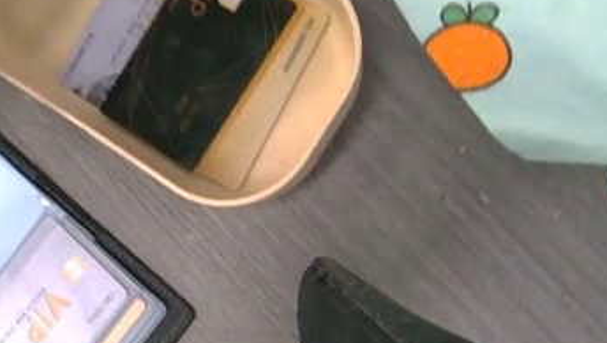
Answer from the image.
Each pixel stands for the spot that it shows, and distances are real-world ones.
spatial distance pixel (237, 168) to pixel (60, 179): 87 millimetres
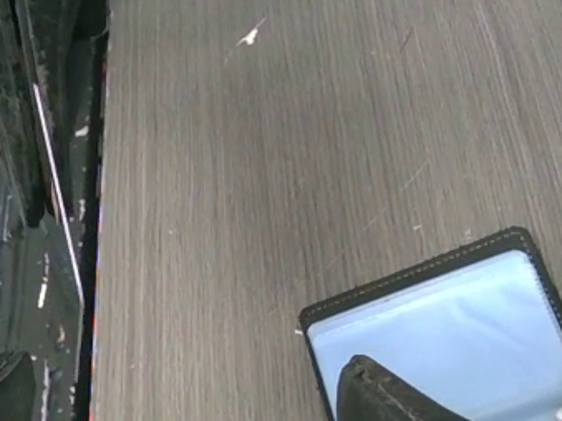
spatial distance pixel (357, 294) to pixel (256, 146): 109 millimetres
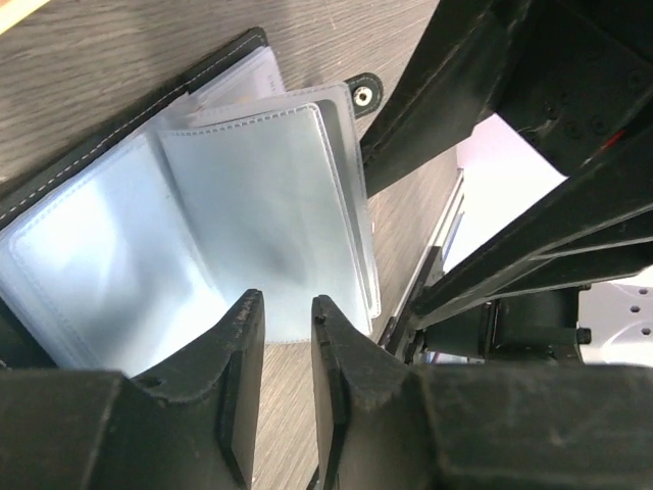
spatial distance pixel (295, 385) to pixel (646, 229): 172 millimetres
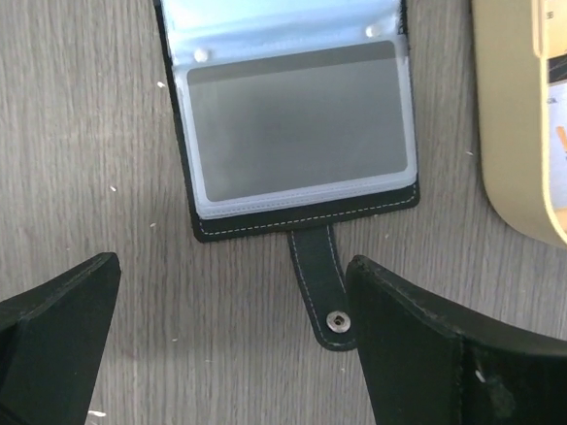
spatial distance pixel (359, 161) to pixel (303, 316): 78 millimetres
